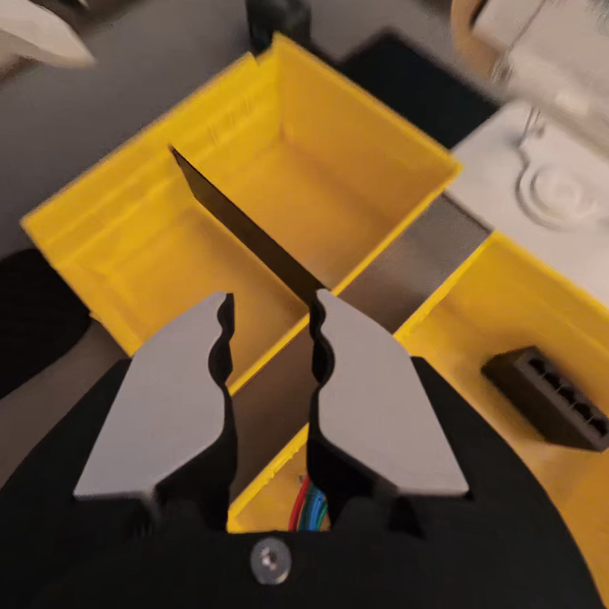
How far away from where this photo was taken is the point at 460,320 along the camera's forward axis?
353mm

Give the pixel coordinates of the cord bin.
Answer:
(604,531)

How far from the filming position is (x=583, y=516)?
0.930 ft

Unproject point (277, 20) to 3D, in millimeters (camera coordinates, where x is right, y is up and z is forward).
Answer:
(-34, 317, 404)

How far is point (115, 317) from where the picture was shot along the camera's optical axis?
11.42 inches

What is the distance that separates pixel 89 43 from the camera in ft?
1.51

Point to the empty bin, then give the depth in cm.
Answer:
(355, 115), 32.7 cm

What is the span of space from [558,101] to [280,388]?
0.978 feet

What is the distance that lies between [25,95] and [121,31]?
155 millimetres

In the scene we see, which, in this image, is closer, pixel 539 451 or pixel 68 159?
pixel 539 451

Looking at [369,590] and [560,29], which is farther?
[560,29]

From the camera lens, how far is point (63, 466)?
62mm

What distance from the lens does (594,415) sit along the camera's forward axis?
276 millimetres

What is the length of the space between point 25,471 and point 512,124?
20.78 inches

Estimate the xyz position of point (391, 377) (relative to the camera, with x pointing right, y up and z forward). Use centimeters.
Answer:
(2.1, -1.9, 9.0)

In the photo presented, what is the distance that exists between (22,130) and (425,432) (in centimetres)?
55.7

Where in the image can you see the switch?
[550, 400]

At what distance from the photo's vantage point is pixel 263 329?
0.34 meters

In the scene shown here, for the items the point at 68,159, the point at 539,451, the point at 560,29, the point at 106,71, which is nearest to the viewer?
the point at 560,29

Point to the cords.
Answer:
[310, 504]

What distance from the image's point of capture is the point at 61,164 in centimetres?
39.7
